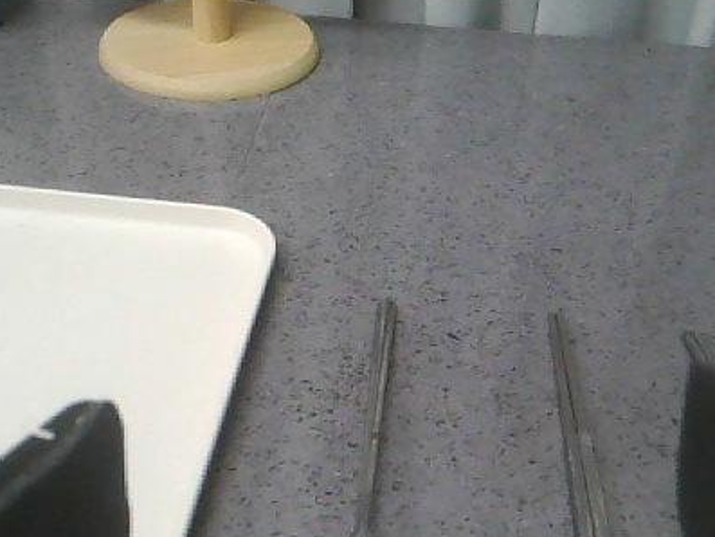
### Camera-wise, pixel x=543, y=301 or pixel x=672, y=474, which is closer?
Pixel x=672, y=474

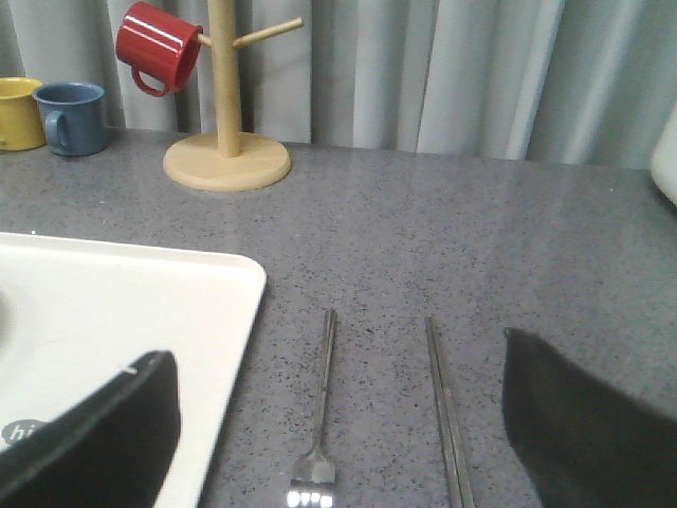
### Camera-wise, pixel x=499, y=162 or pixel x=184, y=203, which is closer?
Pixel x=184, y=203

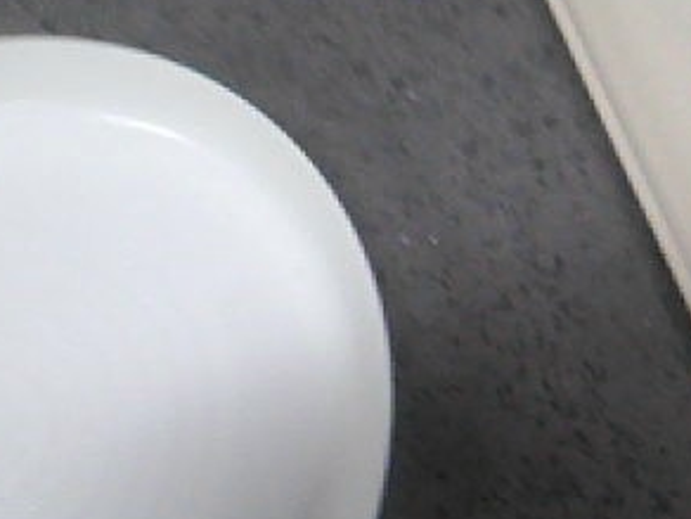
### Camera-wise, pixel x=112, y=129 or pixel x=677, y=441, which is closer?
Pixel x=677, y=441

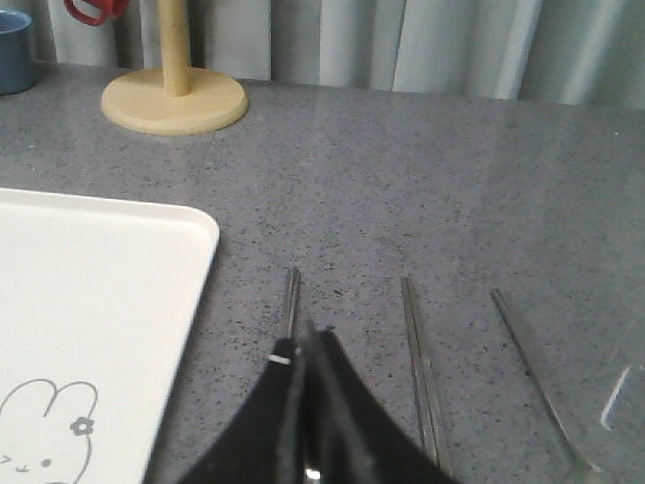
### Camera-wise, pixel x=185, y=212 or pixel x=588, y=18, which is closer?
Pixel x=185, y=212

